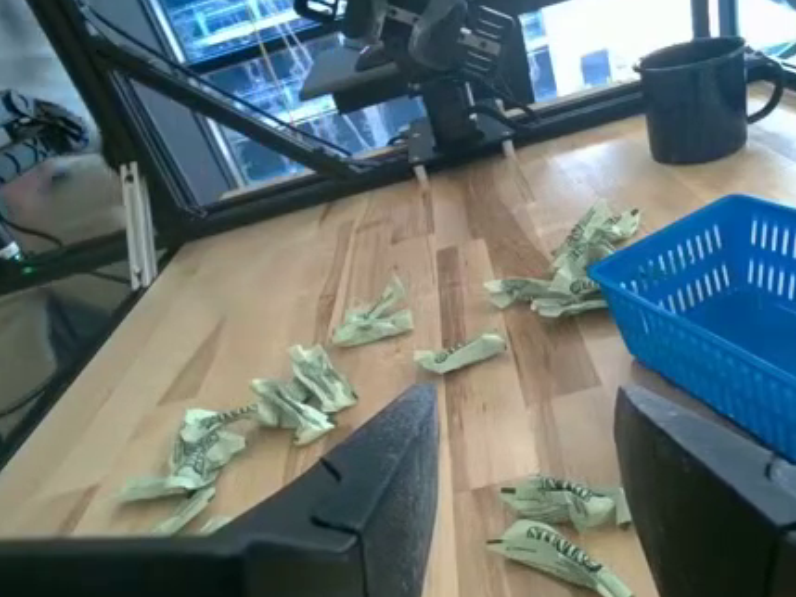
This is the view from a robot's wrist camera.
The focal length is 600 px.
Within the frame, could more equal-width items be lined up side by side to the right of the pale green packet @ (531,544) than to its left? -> No.
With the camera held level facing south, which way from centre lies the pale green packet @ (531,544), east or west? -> West.
